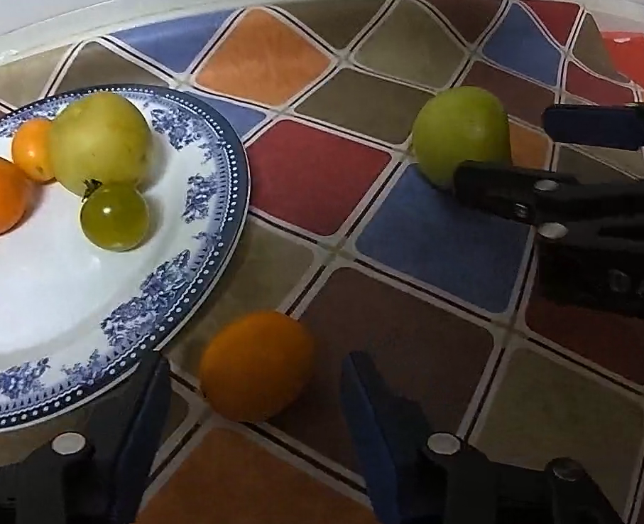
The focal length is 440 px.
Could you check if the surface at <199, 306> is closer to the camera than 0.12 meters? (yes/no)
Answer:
No
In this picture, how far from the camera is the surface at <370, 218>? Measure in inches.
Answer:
7.4 inches
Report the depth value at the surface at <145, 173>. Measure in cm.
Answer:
17.9 centimeters
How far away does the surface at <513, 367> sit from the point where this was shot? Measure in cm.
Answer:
14.5 centimeters
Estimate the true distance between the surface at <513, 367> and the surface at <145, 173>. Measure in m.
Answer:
0.170 meters
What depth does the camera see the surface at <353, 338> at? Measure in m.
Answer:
0.151 meters
